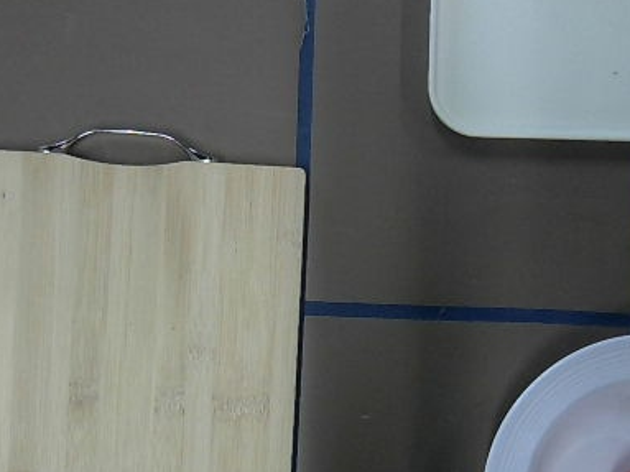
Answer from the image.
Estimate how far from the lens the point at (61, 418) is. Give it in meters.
0.507 m
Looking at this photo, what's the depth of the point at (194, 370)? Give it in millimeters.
512 mm
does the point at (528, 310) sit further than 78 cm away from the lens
No
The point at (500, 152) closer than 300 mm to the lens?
No
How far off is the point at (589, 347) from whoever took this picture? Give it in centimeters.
49.5 cm
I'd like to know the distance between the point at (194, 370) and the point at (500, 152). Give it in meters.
0.258 m
